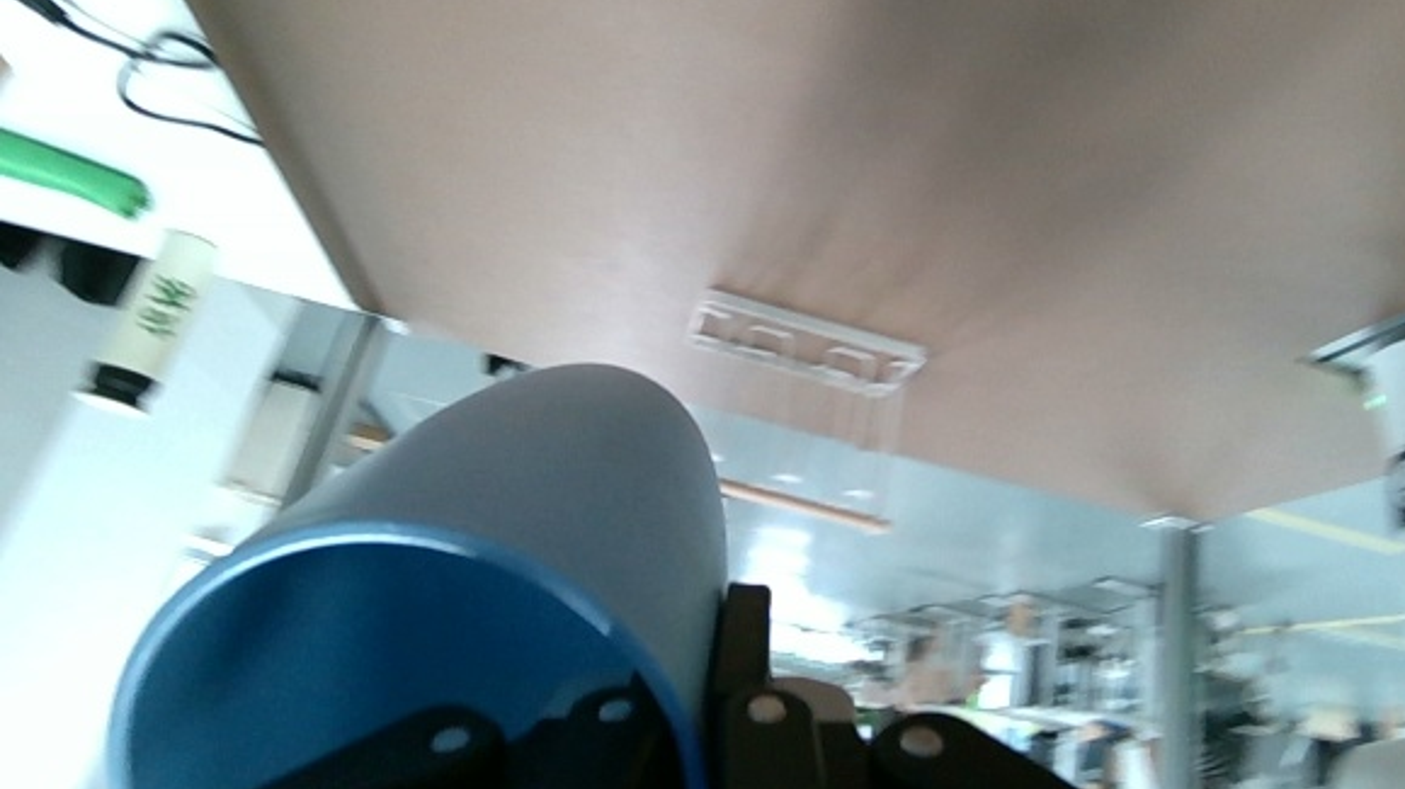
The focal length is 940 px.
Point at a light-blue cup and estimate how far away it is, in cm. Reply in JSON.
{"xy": [520, 559], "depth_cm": 11.3}
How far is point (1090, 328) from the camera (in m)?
0.855
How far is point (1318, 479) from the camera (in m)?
1.094
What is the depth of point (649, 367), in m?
1.212
